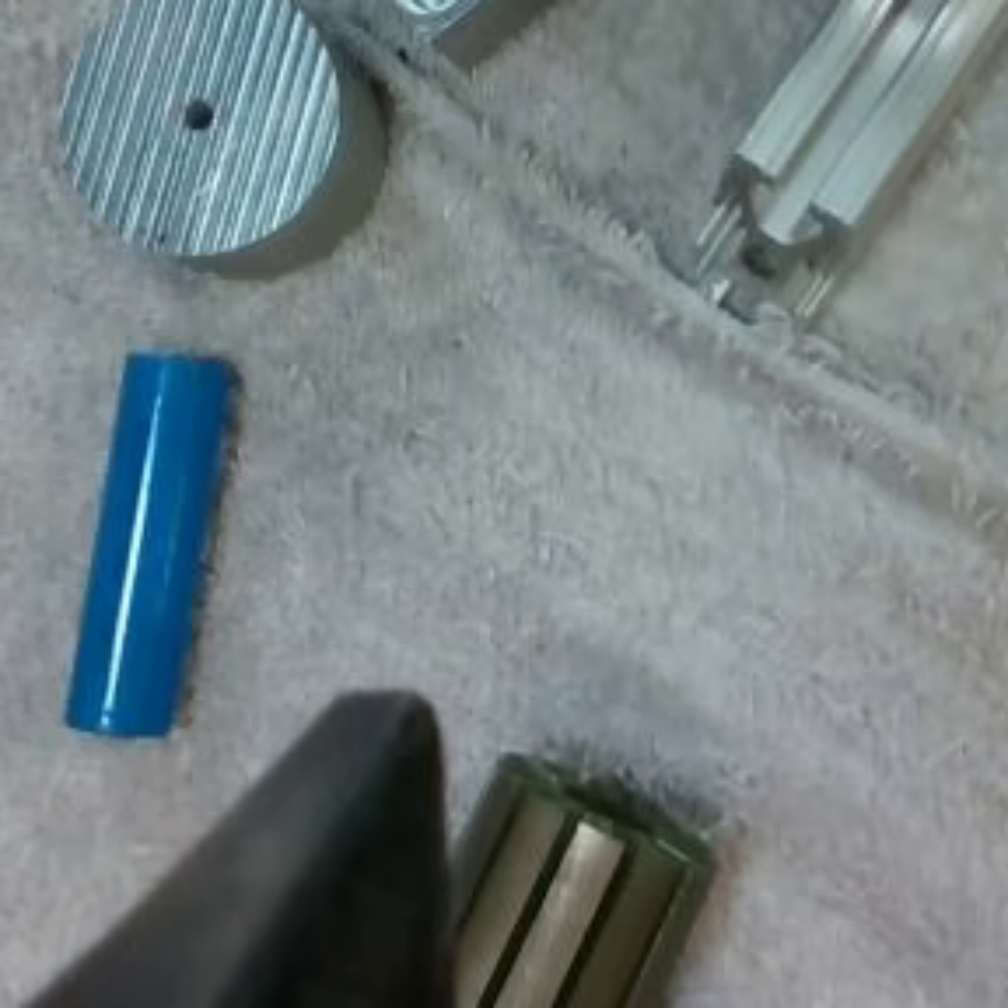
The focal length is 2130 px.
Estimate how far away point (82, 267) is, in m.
0.384
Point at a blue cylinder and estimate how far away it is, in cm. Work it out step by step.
Location: (173, 421)
Endpoints: (116, 737), (183, 358)
Size in the image = sqrt((183 - 116)**2 + (737 - 358)**2) = 385 px
Real size ~ 6.4 cm
Depth = focal length * real size / size in the image = 2130 * 6.4 / 385 = 35.4 cm
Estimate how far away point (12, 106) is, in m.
0.389
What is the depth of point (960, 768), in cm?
35.4
